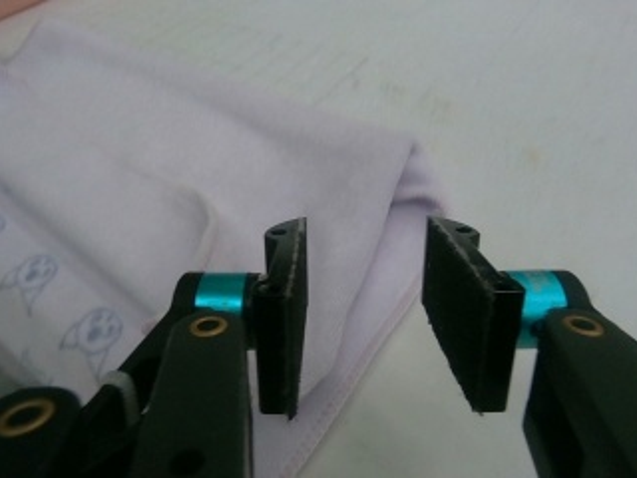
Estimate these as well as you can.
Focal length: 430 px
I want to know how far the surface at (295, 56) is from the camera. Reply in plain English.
Roughly 30.9 cm from the viewpoint.
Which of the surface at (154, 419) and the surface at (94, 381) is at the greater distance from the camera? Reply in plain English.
The surface at (94, 381) is farther.
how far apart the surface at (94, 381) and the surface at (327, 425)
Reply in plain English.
Just about 8.8 cm.
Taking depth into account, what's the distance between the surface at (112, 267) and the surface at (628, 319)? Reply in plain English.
Roughly 20.7 cm.
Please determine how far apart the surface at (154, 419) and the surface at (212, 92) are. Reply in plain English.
Roughly 25.4 cm in a straight line.
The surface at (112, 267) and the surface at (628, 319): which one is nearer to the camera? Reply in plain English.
Pretty sure it's the surface at (628, 319).
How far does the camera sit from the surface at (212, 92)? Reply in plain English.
27.3 cm from the camera.
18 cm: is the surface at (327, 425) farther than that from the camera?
no
